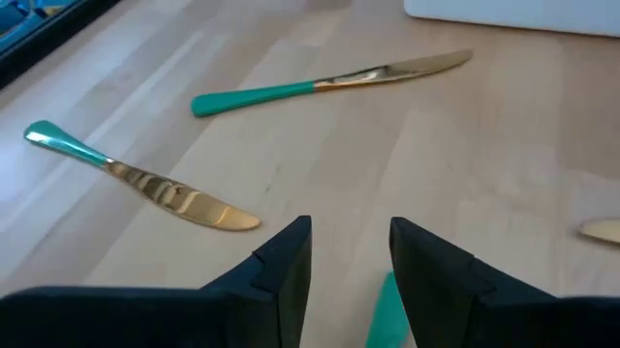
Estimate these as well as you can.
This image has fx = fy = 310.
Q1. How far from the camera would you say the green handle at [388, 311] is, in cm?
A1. I'd say 15 cm.

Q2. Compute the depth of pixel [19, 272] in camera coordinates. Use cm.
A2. 19 cm, roughly.

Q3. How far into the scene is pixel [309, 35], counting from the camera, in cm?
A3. The camera is 30 cm from pixel [309, 35].

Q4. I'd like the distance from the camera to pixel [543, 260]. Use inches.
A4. 6 in from the camera.

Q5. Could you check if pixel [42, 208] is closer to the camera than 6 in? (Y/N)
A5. N

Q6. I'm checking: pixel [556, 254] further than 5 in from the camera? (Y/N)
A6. Y

